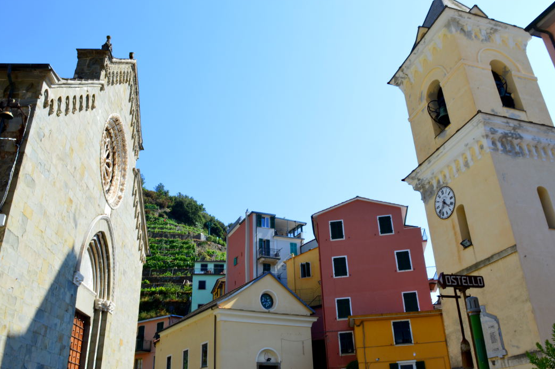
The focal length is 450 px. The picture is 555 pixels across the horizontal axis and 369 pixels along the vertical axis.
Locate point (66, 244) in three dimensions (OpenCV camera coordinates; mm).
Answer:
(-4555, 1293, 9682)

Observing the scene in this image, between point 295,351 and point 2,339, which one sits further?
point 295,351

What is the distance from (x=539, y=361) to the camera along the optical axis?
5270 millimetres

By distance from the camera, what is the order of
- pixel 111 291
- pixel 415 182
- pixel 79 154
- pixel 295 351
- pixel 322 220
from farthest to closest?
pixel 322 220, pixel 295 351, pixel 415 182, pixel 111 291, pixel 79 154

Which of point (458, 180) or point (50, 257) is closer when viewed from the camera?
point (50, 257)

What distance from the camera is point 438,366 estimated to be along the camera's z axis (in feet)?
68.4

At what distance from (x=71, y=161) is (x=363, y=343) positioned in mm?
16688

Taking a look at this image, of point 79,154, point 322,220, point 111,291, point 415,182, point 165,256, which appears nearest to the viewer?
point 79,154

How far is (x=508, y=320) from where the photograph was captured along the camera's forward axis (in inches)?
470

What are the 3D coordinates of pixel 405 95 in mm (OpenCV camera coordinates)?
(5372, -3727, 18863)

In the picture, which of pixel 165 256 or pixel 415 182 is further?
pixel 165 256

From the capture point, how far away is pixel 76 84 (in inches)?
403

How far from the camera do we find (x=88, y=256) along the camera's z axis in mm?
11955

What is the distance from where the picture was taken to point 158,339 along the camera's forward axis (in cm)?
2770

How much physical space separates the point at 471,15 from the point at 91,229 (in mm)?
14680

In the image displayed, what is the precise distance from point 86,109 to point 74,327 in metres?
5.44

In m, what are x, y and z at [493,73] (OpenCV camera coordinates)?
(7.90, -4.06, 16.40)

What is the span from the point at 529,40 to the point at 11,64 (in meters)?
17.2

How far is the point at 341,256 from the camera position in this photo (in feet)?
90.2

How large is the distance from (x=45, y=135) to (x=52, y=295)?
3205 mm

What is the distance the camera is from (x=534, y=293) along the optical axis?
11.5 m

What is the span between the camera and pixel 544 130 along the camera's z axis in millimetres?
14473

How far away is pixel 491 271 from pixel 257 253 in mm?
25524
